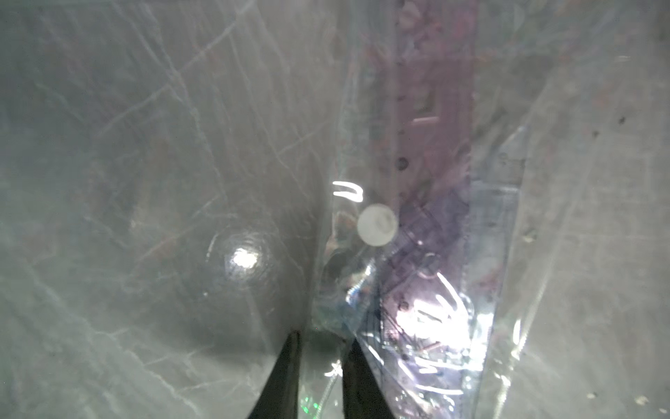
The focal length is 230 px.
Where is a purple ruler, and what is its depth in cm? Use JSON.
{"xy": [431, 109], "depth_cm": 7.6}
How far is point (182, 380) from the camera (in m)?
0.101
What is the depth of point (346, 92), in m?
0.077
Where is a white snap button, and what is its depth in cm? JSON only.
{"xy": [377, 225], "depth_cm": 8.4}
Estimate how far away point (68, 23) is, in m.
0.075
